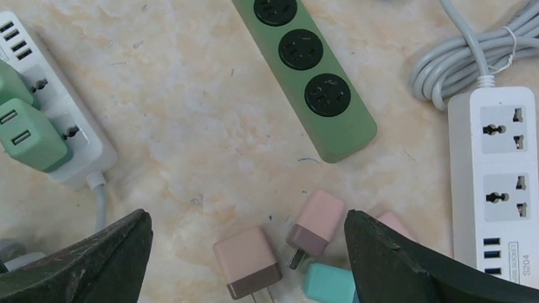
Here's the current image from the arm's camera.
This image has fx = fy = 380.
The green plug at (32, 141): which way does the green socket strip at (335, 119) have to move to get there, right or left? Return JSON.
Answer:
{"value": "left"}
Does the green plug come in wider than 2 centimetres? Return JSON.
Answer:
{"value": true}
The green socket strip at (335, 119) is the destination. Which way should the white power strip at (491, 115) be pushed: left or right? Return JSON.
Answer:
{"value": "left"}
